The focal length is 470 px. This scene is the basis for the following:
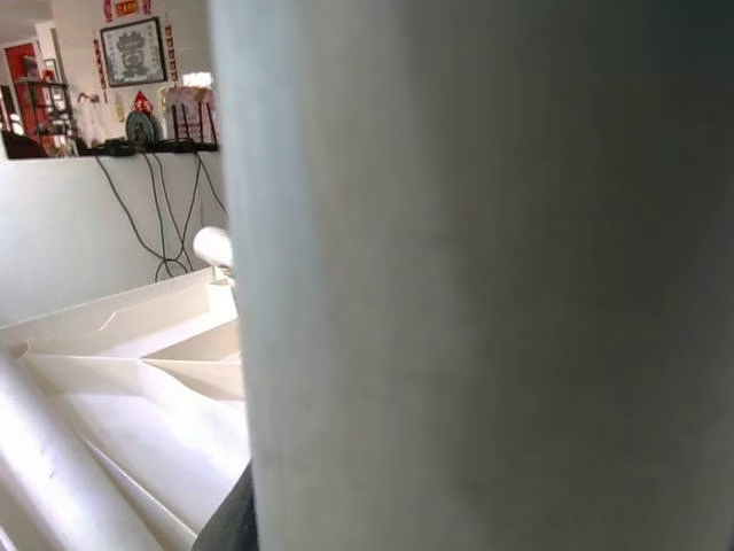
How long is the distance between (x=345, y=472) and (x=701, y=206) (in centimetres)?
7.9

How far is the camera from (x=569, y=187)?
0.074 meters

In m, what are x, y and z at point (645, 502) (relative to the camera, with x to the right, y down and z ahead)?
(0.053, 0.044, 0.088)

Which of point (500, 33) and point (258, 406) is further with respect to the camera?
point (258, 406)

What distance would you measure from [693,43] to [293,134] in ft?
0.200

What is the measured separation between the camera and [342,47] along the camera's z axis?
73mm

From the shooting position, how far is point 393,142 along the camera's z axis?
7.7cm

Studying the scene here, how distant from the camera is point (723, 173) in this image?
0.236ft

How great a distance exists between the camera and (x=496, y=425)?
8.4 cm

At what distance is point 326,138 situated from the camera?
0.076 m

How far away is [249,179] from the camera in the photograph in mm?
75

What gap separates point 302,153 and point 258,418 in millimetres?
57

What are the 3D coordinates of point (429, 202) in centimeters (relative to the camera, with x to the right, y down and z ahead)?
(1.1, -1.2, 7.8)

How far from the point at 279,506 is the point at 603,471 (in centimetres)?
6.6

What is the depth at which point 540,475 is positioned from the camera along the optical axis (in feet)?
0.284

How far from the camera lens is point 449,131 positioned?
7.5 centimetres

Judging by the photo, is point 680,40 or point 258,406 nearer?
point 680,40

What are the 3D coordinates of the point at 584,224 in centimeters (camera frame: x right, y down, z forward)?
(3.6, -0.8, 7.5)

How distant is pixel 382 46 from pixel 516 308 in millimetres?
48

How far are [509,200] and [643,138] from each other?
0.072ft
